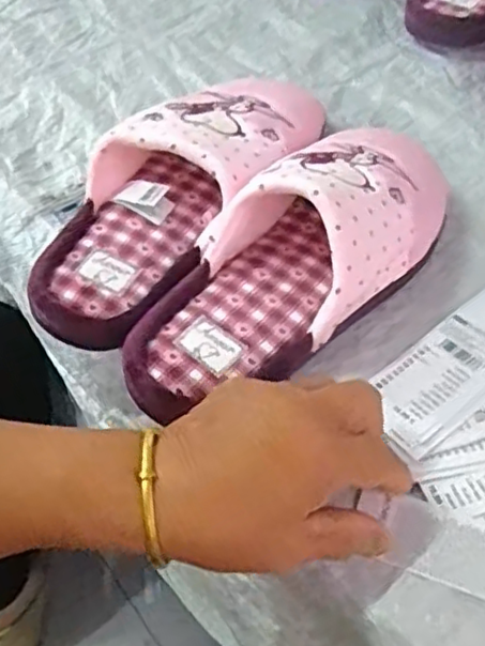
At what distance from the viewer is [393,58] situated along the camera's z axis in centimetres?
59.8

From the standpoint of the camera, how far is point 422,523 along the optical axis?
372 millimetres

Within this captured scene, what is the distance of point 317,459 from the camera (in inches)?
12.62

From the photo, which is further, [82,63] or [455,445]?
[82,63]

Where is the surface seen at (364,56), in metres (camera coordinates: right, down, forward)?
(0.104, -0.227, 0.593)

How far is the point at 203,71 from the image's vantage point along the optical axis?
0.591 metres

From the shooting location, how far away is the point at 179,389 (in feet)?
1.256

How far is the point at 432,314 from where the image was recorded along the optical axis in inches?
17.64

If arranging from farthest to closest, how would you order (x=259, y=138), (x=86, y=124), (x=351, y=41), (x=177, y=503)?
(x=351, y=41)
(x=86, y=124)
(x=259, y=138)
(x=177, y=503)

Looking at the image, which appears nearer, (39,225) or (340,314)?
(340,314)

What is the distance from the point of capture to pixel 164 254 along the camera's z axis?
44.2 centimetres

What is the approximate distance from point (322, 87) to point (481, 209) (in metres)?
0.171

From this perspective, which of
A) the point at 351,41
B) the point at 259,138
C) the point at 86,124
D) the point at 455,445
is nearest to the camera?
the point at 455,445

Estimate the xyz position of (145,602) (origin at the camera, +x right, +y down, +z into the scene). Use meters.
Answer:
(-0.116, 0.330, 0.846)

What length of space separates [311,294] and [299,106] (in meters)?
0.167

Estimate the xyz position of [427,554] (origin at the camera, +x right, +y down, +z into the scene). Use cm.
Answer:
(9.2, 11.5, 36.1)

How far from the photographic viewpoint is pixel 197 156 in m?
0.427

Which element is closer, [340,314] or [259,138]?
[340,314]

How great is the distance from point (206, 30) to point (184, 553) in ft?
1.557

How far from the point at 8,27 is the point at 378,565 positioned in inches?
21.11

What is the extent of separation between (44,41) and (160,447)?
0.433 metres

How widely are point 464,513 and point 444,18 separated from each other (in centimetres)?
42.0

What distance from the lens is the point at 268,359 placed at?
0.400m
